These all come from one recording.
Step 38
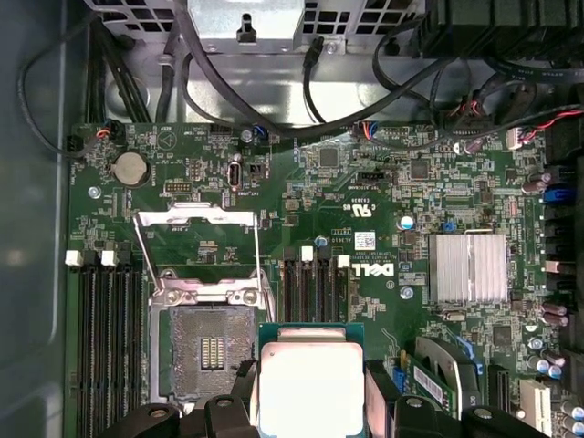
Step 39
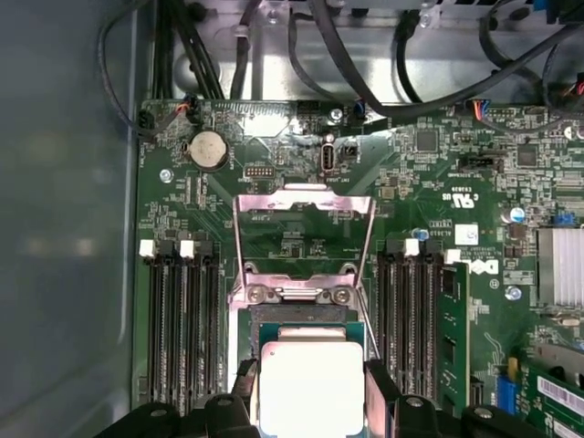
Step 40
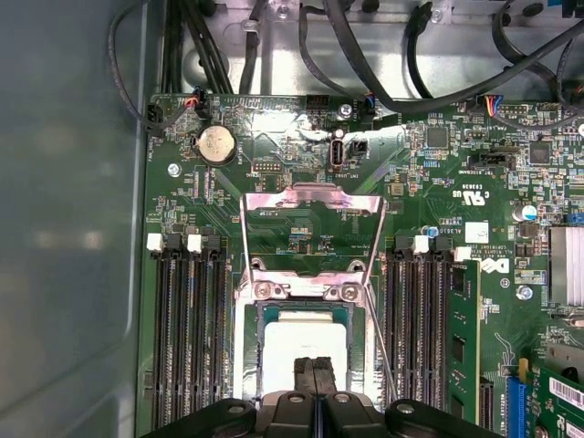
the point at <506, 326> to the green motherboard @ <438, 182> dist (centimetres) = 8.8
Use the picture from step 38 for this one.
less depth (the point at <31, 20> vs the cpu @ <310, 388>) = cpu @ <310, 388>
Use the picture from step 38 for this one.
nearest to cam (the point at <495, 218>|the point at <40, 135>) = point at <40, 135>
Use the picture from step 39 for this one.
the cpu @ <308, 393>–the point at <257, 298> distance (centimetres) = 6.2
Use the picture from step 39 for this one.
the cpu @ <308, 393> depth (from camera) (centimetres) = 14.5
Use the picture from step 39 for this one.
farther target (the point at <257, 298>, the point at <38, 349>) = point at <257, 298>
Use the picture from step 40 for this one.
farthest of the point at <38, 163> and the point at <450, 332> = point at <450, 332>
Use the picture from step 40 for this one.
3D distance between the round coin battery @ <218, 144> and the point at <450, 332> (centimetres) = 15.9
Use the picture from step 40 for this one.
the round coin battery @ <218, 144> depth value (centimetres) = 19.6
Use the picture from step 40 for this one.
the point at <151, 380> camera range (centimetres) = 19.4
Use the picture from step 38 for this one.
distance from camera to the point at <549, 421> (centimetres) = 21.4
